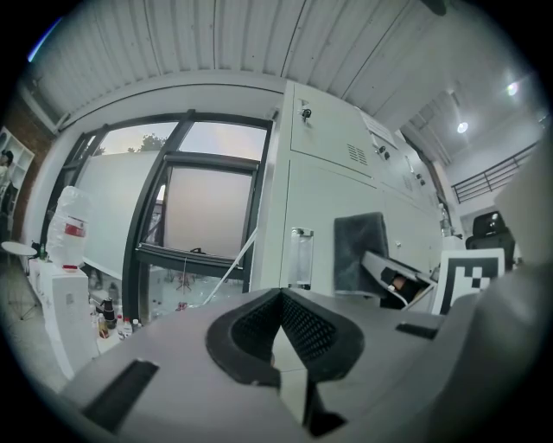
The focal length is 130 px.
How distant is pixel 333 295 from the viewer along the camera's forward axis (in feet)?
0.703

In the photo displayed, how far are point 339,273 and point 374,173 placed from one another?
0.327 meters

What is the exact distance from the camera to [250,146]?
3.941 feet

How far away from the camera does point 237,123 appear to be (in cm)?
122.6

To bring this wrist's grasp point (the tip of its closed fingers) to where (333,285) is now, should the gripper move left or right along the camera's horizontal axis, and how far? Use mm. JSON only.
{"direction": "right", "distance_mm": 94}

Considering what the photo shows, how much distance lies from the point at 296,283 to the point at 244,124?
1.645 m

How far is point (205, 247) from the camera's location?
3.383 ft

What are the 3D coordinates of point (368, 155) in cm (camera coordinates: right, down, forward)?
(29.5, -22.0, 34.9)

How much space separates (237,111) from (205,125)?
400 millimetres

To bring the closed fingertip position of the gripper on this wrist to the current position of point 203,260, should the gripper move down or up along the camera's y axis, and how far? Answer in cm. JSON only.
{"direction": "down", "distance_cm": 20.7}

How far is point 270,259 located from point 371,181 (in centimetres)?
35.1

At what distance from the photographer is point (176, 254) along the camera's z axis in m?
0.756

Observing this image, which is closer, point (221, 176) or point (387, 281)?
point (387, 281)

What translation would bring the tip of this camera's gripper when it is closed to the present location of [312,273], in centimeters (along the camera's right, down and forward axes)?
(5.2, 3.7, 10.6)

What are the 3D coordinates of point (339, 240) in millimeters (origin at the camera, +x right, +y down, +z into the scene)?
(115, 35, 231)

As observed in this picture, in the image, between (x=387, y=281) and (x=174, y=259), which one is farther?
(x=174, y=259)

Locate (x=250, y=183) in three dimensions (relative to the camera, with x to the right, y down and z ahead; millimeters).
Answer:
(-248, -341, 1109)

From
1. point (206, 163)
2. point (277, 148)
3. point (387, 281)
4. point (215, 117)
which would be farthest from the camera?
point (215, 117)

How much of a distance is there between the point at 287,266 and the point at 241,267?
0.711 m

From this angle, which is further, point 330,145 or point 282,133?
point 330,145

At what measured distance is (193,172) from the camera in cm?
101.6

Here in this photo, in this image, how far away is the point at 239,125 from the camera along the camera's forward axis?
125.2 centimetres

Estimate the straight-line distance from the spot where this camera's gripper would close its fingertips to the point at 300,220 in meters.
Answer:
0.142

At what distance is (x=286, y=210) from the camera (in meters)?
0.233

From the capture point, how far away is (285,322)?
95 millimetres

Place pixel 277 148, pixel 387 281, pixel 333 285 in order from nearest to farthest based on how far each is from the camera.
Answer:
pixel 387 281, pixel 333 285, pixel 277 148

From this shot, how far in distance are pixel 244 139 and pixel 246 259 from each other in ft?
3.879
